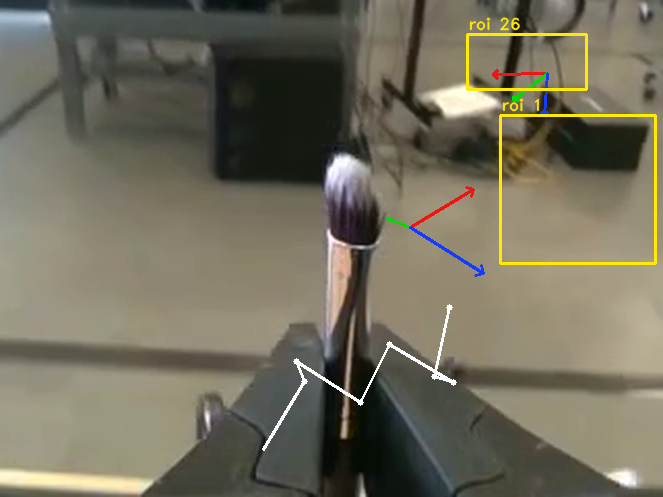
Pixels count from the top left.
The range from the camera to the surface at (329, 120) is 2.44 meters.
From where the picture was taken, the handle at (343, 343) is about 0.10 meters away.
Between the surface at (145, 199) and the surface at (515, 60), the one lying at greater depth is the surface at (515, 60).
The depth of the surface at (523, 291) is 2.04 meters.
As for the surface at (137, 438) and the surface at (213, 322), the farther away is the surface at (213, 322).
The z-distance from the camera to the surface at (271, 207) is 2.31 meters.
